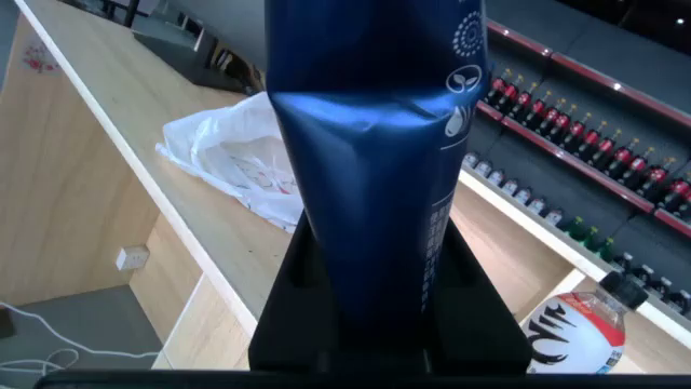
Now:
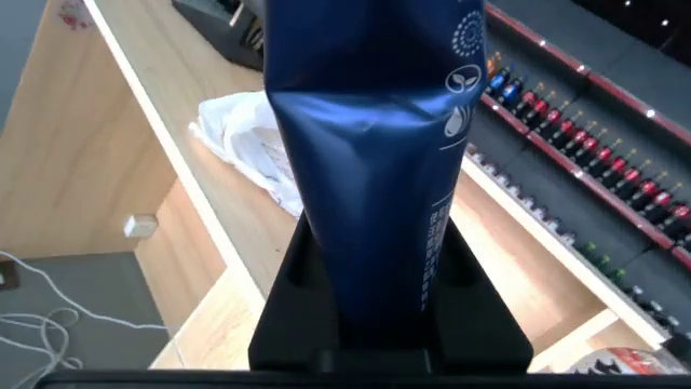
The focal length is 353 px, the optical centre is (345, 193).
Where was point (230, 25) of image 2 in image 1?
[194, 50]
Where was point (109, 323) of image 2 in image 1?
[111, 358]
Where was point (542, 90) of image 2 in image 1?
[510, 75]
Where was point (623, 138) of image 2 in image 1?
[592, 112]
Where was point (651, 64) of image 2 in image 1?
[608, 38]
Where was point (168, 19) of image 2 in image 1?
[132, 52]
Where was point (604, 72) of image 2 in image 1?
[566, 52]
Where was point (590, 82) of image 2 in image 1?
[554, 63]
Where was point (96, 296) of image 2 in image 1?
[95, 333]
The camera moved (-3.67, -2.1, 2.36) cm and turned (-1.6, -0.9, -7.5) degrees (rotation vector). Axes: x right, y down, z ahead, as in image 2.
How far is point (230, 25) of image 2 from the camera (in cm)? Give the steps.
Match in image 1: (194, 50)
Lens distortion: small
Without the rotation = (194, 50) rotated by (1.6, 0.9, 7.5) degrees = (219, 21)
Shift in x = 219 − 230 = -11 px
Pixels from centre = 219 − 345 = -126 px
Depth = (focal length × move right − pixels from centre × move ahead) / shift = (353 × (-3.67) − (-126) × 2.36) / (-11) = (-1295.51 − (-297.36)) / (-11) = -998.15 / (-11) = 90.7 cm
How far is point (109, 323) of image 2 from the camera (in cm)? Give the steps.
Match in image 1: (111, 358)
Lens distortion: small
Without the rotation = (111, 358) rotated by (1.6, 0.9, 7.5) degrees = (103, 314)
Shift in y = 314 − 323 = -9 px, too small to triangulate
Depth by eye ≈ 113.5 cm
